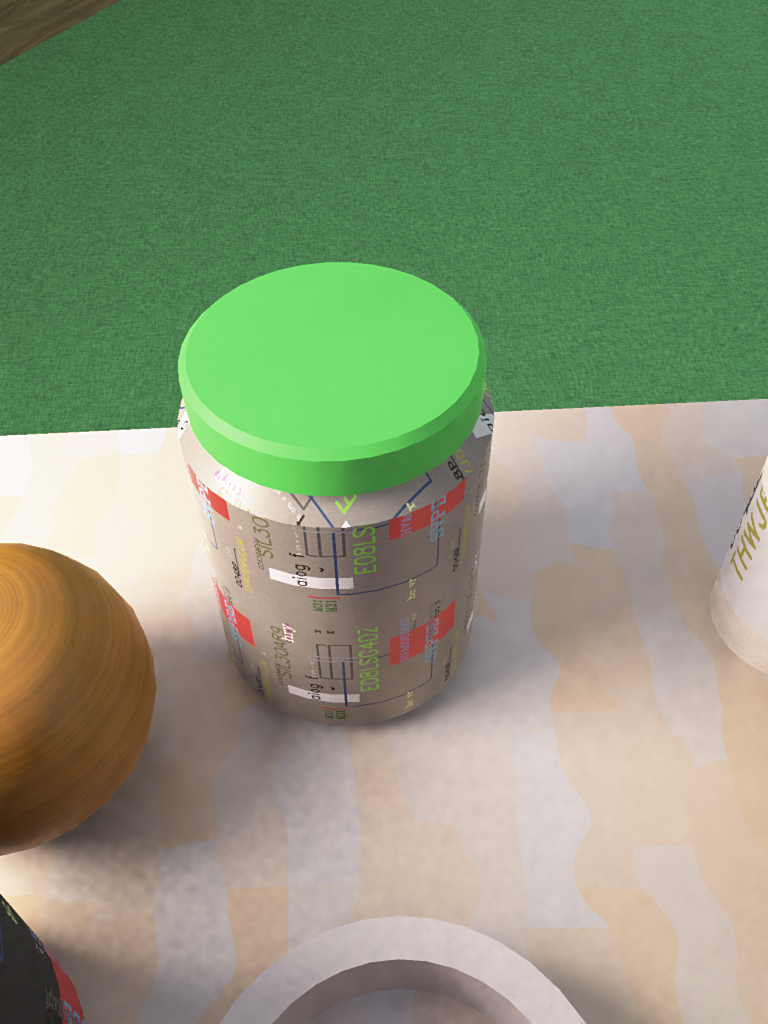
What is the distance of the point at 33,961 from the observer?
0.650ft

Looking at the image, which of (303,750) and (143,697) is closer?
(143,697)

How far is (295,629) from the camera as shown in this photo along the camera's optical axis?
0.246 m

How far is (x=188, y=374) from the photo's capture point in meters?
0.218

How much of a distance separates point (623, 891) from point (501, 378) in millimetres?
1555

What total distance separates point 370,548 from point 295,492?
0.023 meters

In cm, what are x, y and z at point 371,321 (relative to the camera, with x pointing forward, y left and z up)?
(23.1, 0.3, 4.7)

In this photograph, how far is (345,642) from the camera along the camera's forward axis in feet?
0.813

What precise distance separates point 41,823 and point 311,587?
0.087 meters

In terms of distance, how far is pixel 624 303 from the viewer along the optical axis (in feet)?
6.270

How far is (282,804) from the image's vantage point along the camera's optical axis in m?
0.271

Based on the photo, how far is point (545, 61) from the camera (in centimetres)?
266.8

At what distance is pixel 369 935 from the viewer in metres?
0.224

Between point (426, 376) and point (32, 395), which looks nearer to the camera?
point (426, 376)

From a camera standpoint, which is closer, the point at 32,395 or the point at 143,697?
the point at 143,697

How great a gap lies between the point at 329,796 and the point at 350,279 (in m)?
0.145

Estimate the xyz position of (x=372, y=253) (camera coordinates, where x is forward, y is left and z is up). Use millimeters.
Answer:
(2038, 25, 557)

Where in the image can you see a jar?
(339, 484)
